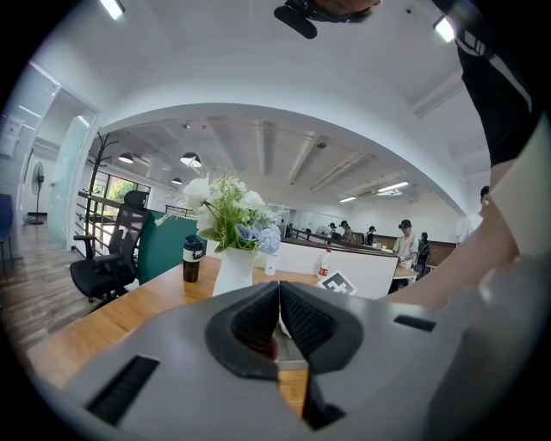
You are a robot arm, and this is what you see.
Relative to the camera, the surface at column 263, row 257 sits at a depth of 37 in.
The surface at column 382, row 148 lies at roughly 44 in from the camera.
Of the surface at column 170, row 279 and the surface at column 368, row 122, the more remote from the camera is the surface at column 368, row 122.
The range from the camera to the surface at column 374, row 270 is 39 in.
In the real scene, the surface at column 355, row 175 and the surface at column 368, row 122 are separated by 142 in, point to point.
